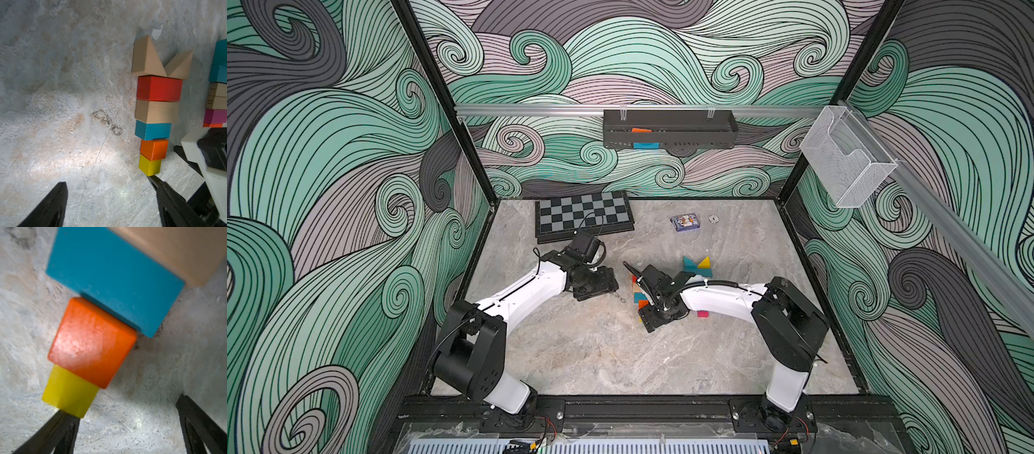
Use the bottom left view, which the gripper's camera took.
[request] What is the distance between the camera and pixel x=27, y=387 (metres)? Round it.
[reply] The camera is separated from pixel x=27, y=387 by 0.10 m.
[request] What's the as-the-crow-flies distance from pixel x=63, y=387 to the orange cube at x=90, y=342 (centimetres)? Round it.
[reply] The vector from pixel x=63, y=387 to the orange cube at x=90, y=342 has a length of 3 cm.
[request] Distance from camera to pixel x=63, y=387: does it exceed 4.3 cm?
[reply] yes
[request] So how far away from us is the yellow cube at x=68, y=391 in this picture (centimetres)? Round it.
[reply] From where the picture was taken, the yellow cube at x=68, y=391 is about 8 cm away.
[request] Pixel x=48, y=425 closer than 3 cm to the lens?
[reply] no
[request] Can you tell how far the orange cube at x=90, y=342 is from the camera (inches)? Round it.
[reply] The orange cube at x=90, y=342 has a depth from the camera of 2 in.
